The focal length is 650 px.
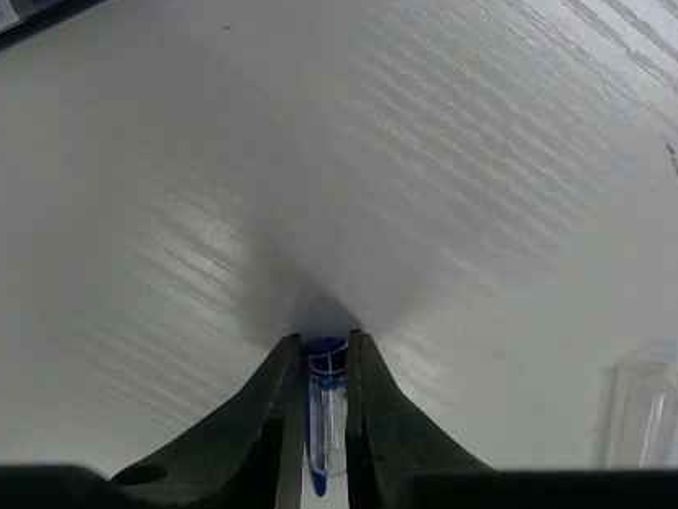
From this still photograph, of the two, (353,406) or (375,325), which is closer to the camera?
(353,406)

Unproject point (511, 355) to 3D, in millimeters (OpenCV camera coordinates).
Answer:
(41, 24, 152)

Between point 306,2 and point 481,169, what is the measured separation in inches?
1.86

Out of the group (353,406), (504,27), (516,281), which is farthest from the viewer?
(516,281)

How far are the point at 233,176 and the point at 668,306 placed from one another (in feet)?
0.332

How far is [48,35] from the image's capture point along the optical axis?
121mm

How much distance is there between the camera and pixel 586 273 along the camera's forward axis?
142 millimetres

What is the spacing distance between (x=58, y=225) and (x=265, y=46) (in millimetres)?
59

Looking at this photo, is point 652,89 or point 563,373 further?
point 563,373

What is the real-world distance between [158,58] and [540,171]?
78mm

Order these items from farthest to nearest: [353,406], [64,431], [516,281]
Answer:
[64,431]
[516,281]
[353,406]

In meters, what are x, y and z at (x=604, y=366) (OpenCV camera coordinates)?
(0.063, 0.027, 0.153)

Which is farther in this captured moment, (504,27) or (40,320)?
(40,320)

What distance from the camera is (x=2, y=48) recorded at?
0.118m

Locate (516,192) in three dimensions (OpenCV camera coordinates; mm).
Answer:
(37, -13, 134)

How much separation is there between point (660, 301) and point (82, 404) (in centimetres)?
13.9

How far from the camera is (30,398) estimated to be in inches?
6.25

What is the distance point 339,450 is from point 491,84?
0.095 m

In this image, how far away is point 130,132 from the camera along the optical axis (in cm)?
12.9

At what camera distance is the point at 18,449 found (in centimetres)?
16.6

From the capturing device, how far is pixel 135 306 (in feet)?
0.482

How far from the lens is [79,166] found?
13.3 cm

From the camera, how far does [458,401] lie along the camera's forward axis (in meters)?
0.158
